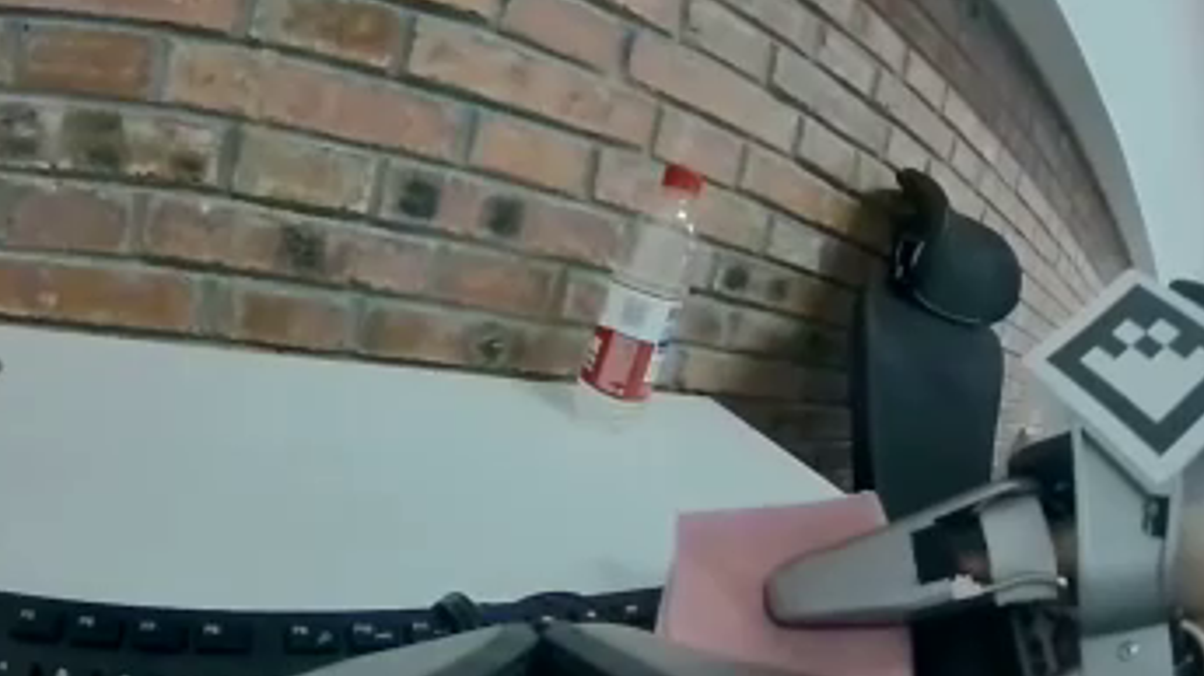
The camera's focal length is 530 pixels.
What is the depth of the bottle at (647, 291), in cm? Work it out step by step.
Real size ~ 21.3 cm
Endpoints: (605, 417), (690, 169)
Apparent size = sqrt((690 - 605)**2 + (417 - 169)**2) = 262 px
Distance = focal length * real size / apparent size = 530 * 21.3 / 262 = 43.1 cm
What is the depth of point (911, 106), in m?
0.592
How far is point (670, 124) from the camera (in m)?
0.480
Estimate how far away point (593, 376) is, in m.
0.438
